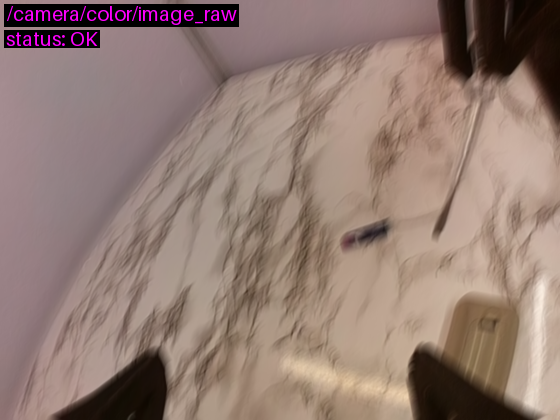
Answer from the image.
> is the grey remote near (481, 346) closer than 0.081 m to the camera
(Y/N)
N
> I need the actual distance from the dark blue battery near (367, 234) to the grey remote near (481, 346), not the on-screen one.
0.137 m
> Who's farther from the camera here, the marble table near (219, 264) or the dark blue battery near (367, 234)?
The marble table
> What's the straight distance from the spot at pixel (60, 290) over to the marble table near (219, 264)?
0.413 m
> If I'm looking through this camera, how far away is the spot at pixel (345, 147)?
0.352 m
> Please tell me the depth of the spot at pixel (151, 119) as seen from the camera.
0.624 m
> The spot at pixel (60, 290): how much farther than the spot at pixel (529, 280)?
0.294 m
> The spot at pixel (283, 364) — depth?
0.218 m
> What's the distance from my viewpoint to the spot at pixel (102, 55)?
0.502 m
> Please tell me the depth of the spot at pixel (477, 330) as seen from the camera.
0.150 m
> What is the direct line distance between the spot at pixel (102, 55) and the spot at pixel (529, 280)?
0.787 m
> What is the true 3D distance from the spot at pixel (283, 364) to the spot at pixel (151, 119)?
0.620 m
